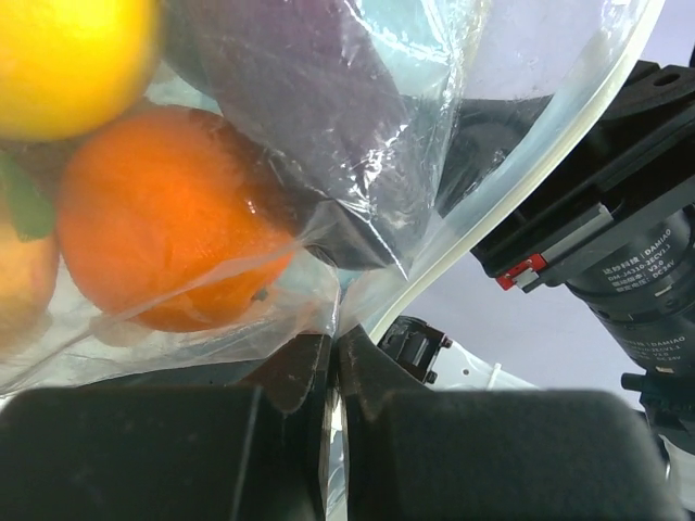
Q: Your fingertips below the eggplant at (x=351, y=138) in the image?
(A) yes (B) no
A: (A)
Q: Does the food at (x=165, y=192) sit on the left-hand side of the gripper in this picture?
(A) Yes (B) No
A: (A)
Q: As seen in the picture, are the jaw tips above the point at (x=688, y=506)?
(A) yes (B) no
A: (A)
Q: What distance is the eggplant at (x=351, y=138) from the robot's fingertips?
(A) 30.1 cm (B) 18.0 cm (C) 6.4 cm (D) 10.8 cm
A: (C)
